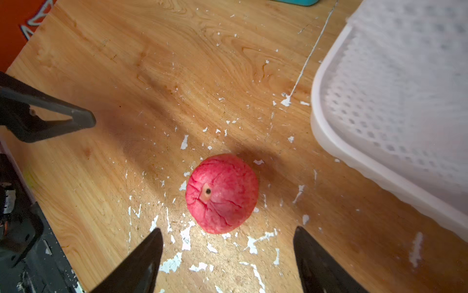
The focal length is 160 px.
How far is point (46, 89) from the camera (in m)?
0.329
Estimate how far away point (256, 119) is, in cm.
20.5
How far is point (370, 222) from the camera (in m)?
0.157
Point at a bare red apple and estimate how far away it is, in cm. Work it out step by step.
Pixel: (221, 193)
Endpoints: (195, 219), (249, 166)
Apparent size = √((249 - 195)² + (219 - 166)²) = 76 px
True size ≈ 6.5 cm
Distance from the camera = focal length · true size / apparent size = 160 · 6.5 / 76 = 13.7 cm
